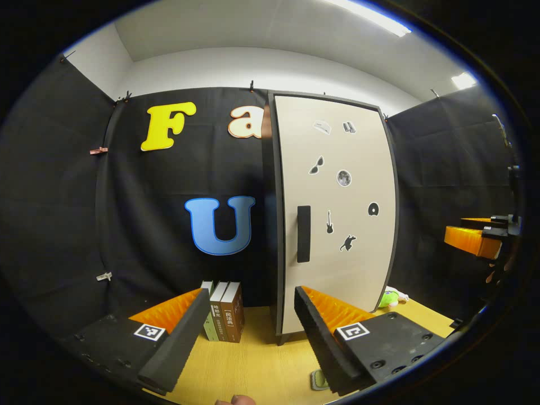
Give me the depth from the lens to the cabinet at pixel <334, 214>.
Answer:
~17 inches
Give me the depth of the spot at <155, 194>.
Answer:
~28 inches
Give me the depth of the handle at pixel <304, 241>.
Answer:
~15 inches
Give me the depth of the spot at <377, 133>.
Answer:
~18 inches
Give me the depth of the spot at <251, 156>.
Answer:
~33 inches
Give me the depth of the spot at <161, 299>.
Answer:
~27 inches
